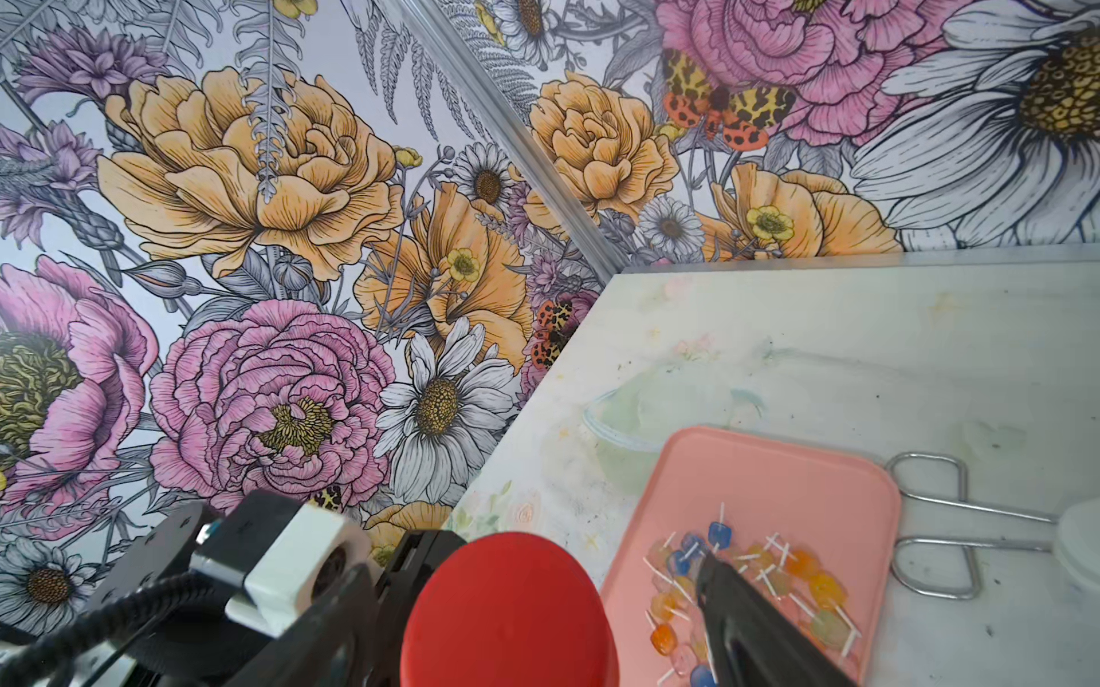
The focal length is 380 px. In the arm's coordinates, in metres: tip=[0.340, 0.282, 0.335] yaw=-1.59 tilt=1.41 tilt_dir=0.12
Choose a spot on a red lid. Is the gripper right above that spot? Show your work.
Red lid: pixel (506, 621)
Going straight down, the gripper lands: below the picture
Offset right in the picture ≈ -0.005 m
Offset up in the picture ≈ -0.009 m (measured parallel to the ground, though from here the point appears above the landing spot)
Picture right, in the arm's axes = (cos(yaw), sin(yaw)) = (cos(-1.59), sin(-1.59)) = (-0.019, -1.000)
Picture up, in the arm's axes = (-sin(yaw), cos(yaw)) = (1.000, -0.019)
Move = offset right * picture right + offset up * picture up = -0.005 * (-0.019, -1.000) + (-0.009) * (1.000, -0.019) = (-0.009, 0.005) m
Target = tip + move = (0.340, 0.282) + (-0.009, 0.005) = (0.331, 0.287) m
Length of the move = sqrt((-0.009)^2 + 0.005^2) = 0.010 m
Lined up (within 0.02 m)? 0.010 < 0.02, so yes
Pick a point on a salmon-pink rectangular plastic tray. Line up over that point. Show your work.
Salmon-pink rectangular plastic tray: pixel (822, 497)
Going straight down, the gripper lands: below the picture
Offset right in the picture ≈ 0.058 m
Offset up in the picture ≈ 0.158 m
Picture right, in the arm's axes = (cos(yaw), sin(yaw)) = (cos(-1.59), sin(-1.59)) = (-0.019, -1.000)
Picture up, in the arm's axes = (-sin(yaw), cos(yaw)) = (1.000, -0.019)
Move = offset right * picture right + offset up * picture up = 0.058 * (-0.019, -1.000) + 0.158 * (1.000, -0.019) = (0.157, -0.061) m
Target = tip + move = (0.340, 0.282) + (0.157, -0.061) = (0.497, 0.221) m
Length of the move = sqrt(0.157^2 + (-0.061)^2) = 0.168 m
Already lined up (within 0.02 m)? 0.168 >= 0.02, so no
